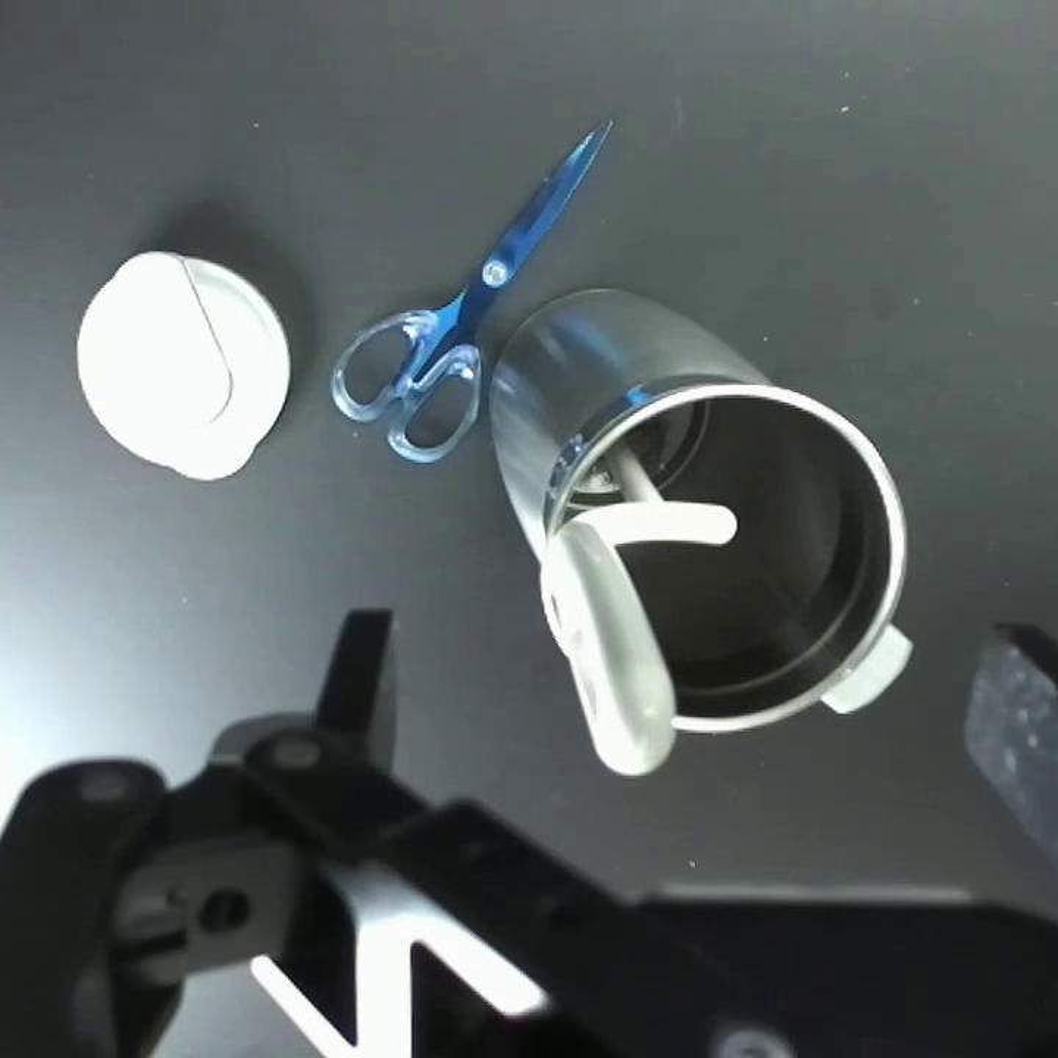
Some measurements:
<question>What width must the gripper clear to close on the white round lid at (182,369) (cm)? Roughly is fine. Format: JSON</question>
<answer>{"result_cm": 9}</answer>
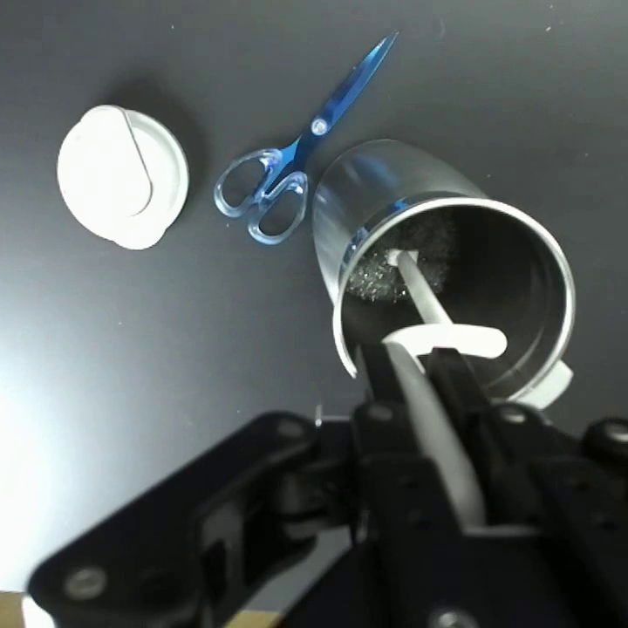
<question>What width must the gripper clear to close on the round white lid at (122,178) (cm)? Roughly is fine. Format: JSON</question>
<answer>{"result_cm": 9}</answer>
